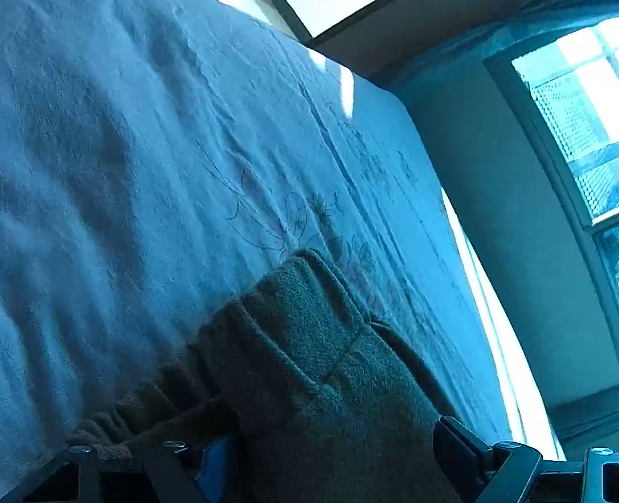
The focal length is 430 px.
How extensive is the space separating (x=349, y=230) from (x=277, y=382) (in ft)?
0.877

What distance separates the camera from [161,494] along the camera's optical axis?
7.1 cm

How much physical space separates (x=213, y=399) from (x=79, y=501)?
79 millimetres

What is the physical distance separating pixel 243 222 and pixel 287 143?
0.453ft

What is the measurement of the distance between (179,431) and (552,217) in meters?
1.726

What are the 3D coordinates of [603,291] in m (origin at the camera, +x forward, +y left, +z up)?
(1.506, -1.254, -0.121)

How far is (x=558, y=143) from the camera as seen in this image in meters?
1.600

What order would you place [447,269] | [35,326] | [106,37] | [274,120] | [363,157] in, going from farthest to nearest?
1. [447,269]
2. [363,157]
3. [274,120]
4. [106,37]
5. [35,326]

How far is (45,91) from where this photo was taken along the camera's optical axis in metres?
0.154

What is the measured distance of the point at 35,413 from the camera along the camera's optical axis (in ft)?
0.335

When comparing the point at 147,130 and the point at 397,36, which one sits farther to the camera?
the point at 397,36

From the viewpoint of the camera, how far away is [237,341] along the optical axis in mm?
149

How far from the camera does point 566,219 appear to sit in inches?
59.01

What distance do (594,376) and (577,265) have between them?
1.810 ft

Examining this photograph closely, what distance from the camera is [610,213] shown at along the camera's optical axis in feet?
4.954

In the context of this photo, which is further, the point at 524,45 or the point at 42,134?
the point at 524,45

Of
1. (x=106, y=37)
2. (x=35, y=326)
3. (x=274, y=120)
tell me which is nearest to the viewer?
(x=35, y=326)

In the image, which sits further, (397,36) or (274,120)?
(397,36)

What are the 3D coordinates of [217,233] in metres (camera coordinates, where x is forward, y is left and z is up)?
(0.224, 0.049, 0.011)

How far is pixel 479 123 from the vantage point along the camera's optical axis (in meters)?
1.526

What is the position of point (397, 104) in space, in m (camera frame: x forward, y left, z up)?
(1.166, -0.245, 0.430)

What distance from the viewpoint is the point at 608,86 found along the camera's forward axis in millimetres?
1484

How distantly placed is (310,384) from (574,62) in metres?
2.017
